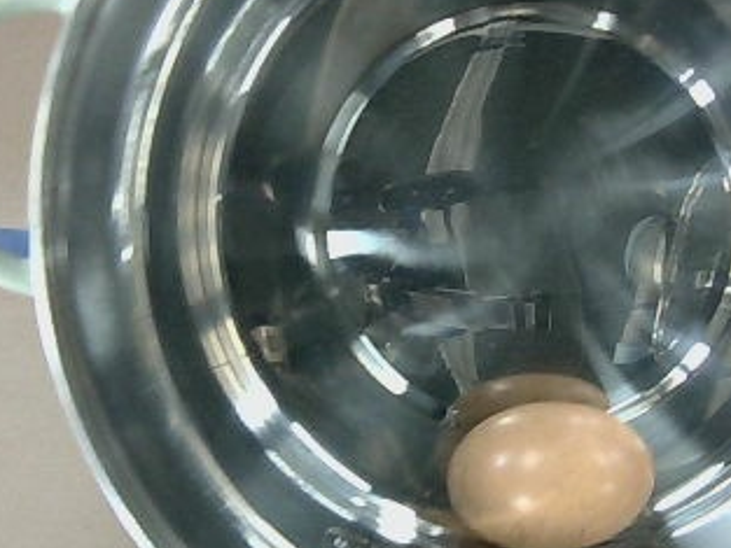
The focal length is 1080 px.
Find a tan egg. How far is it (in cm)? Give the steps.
Location: (550, 479)
Endpoints: (449, 478), (652, 478)
Apparent size = 652 - 449 = 203 px
Physical size ~ 5.8 cm
Depth = focal length * physical size / apparent size = 1080 * 5.8 / 203 = 30.9 cm
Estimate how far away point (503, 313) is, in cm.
33.7
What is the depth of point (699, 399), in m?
0.336
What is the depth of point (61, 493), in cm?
37.0
